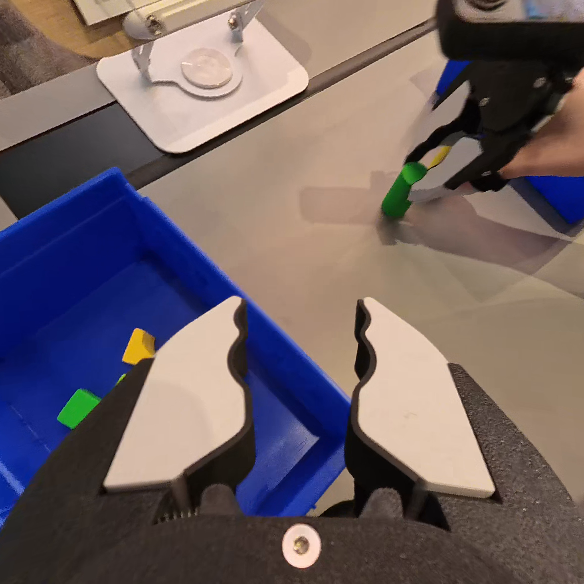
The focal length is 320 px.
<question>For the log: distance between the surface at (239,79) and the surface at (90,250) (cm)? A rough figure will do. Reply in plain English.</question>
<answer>A string stretched from the surface at (239,79) to the surface at (90,250) would measure 29 centimeters.</answer>
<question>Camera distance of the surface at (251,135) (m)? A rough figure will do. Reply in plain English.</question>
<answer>The surface at (251,135) is at a depth of 0.42 meters.</answer>
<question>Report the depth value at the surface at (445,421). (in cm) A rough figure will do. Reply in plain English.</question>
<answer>The surface at (445,421) is at a depth of 7 centimeters.</answer>
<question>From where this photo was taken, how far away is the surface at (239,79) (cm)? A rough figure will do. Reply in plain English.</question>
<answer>The range from the camera to the surface at (239,79) is 44 centimeters.</answer>
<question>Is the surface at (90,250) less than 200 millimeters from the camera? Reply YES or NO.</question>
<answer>NO</answer>
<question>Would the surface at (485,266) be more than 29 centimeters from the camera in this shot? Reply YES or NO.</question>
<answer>YES</answer>
